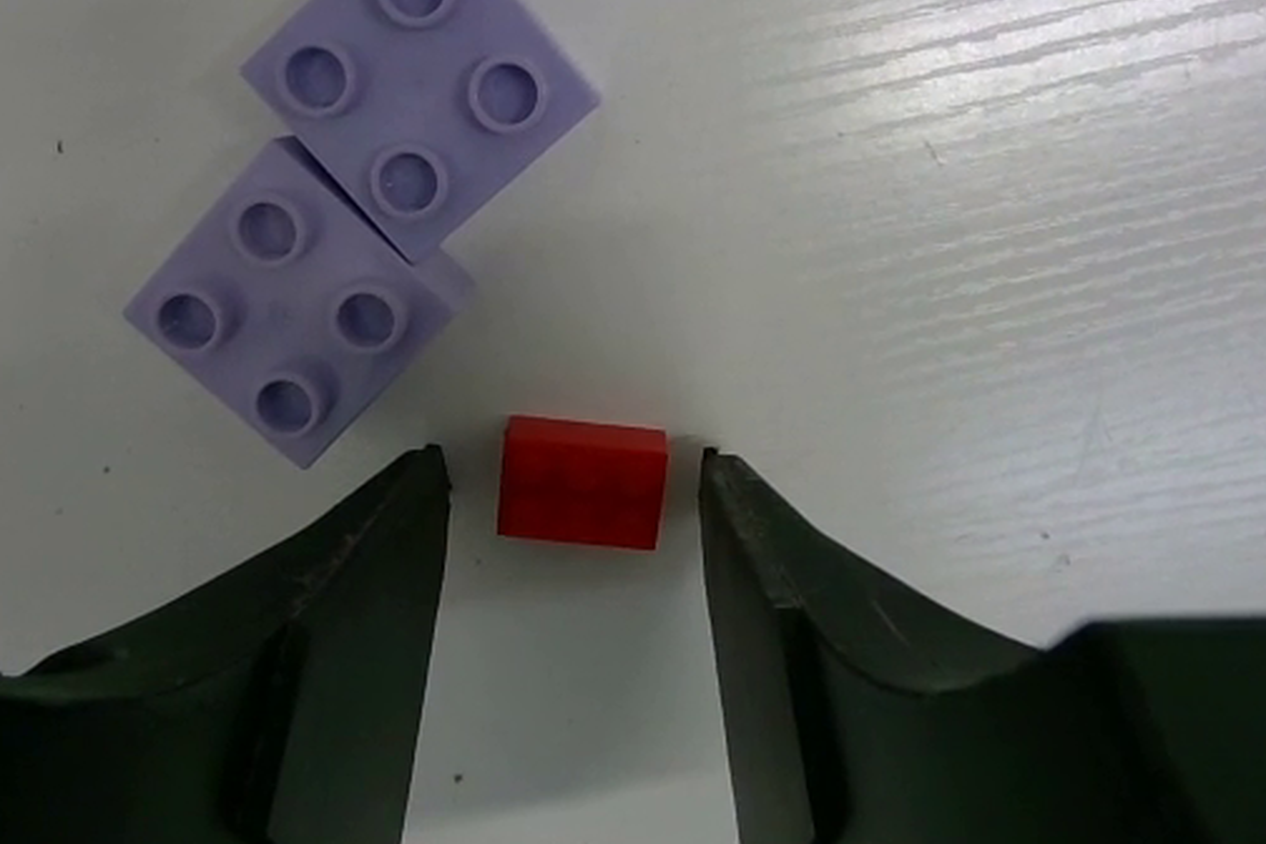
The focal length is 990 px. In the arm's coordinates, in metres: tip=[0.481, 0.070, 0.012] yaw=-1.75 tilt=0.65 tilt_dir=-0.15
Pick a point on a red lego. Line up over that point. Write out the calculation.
Red lego: at (581, 481)
Spot straight below the gripper: (570, 477)
Error right in the picture ≈ 0.002 m
Error up in the picture ≈ 0.001 m
Picture right, in the arm's axes = (cos(yaw), sin(yaw)) = (cos(-1.75), sin(-1.75)) = (-0.178, -0.984)
Picture up, in the arm's axes = (-sin(yaw), cos(yaw)) = (0.984, -0.178)
Move = error right · picture right + error up · picture up = 0.002 · (-0.178, -0.984) + 0.001 · (0.984, -0.178) = (0.001, -0.002) m
New position = tip + move = (0.481, 0.070) + (0.001, -0.002) = (0.482, 0.068) m
Distance to move = √(0.001² + (-0.002)²) = 0.002 m
Lined up before the move (within 0.02 m)? 0.002 < 0.02, so yes
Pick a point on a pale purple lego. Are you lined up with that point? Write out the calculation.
Pale purple lego: at (418, 79)
Spot straight below the gripper: (570, 477)
Error right in the picture ≈ -0.015 m
Error up in the picture ≈ 0.057 m
Picture right, in the arm's axes = (cos(yaw), sin(yaw)) = (cos(-1.75), sin(-1.75)) = (-0.178, -0.984)
Picture up, in the arm's axes = (-sin(yaw), cos(yaw)) = (0.984, -0.178)
Move = error right · picture right + error up · picture up = -0.015 · (-0.178, -0.984) + 0.057 · (0.984, -0.178) = (0.059, 0.005) m
New position = tip + move = (0.481, 0.070) + (0.059, 0.005) = (0.540, 0.075) m
Distance to move = √(0.059² + 0.005²) = 0.059 m
Lined up (within 0.02 m)? 0.059 ≥ 0.02, so no
